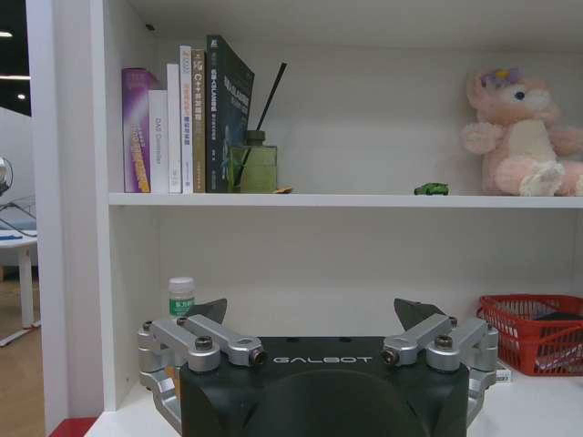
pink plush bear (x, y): (x=518, y=137)
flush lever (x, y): Not visible
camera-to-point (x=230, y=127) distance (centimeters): 65.0
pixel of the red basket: (x=537, y=332)
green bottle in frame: True
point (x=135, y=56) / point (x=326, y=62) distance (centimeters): 38.1
